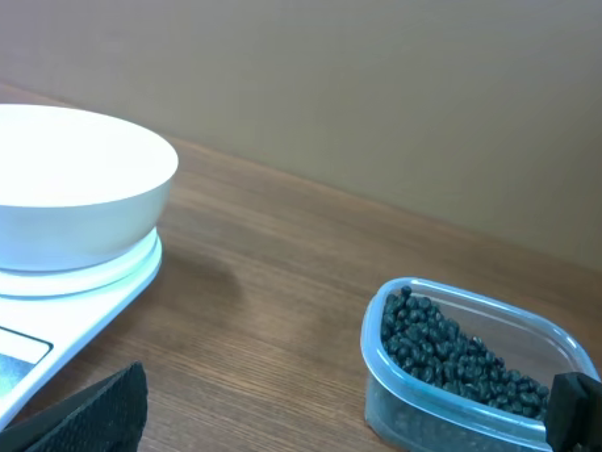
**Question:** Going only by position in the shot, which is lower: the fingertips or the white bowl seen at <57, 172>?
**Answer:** the fingertips

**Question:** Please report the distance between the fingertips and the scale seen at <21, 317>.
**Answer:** about 26.9 cm

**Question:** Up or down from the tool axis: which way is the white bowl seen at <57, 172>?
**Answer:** down

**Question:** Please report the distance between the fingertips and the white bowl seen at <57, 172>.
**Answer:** about 37.3 cm

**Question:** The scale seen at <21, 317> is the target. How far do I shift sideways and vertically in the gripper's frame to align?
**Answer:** 21.0 cm to the left, 8.5 cm down

